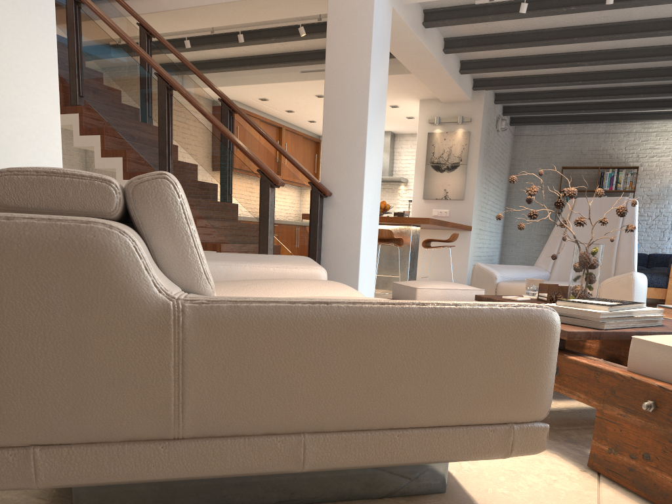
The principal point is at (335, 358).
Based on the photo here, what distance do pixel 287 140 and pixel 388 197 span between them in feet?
7.87

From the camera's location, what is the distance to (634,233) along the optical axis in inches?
146

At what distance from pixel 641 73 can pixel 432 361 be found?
852 cm

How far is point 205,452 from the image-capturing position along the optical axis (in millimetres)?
1022

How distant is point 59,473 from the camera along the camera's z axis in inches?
37.8

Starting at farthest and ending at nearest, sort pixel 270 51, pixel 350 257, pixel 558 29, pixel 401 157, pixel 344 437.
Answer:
pixel 401 157 > pixel 270 51 > pixel 558 29 > pixel 350 257 > pixel 344 437

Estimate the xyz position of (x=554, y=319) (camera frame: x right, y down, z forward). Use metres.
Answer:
(0.45, -0.08, 1.17)

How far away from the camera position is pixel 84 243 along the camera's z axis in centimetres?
90

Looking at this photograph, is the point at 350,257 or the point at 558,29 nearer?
the point at 350,257

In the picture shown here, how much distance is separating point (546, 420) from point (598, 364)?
0.51 meters

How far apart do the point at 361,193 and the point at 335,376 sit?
4.44 metres

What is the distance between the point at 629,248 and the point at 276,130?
8.71 meters

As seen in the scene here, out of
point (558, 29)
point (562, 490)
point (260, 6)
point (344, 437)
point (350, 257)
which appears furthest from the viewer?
point (558, 29)

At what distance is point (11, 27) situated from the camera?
2041 millimetres

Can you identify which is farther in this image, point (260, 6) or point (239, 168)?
point (260, 6)

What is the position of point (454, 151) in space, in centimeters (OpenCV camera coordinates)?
(183, -320, 882)

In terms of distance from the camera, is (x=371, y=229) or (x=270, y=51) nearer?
(x=371, y=229)

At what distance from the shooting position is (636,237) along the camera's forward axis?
372 cm

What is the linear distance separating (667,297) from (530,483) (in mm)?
6338

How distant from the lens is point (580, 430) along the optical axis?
6.76ft

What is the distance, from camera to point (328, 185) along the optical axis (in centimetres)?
534

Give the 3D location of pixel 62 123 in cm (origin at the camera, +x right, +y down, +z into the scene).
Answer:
(-250, -215, 524)

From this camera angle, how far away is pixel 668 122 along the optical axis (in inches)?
411
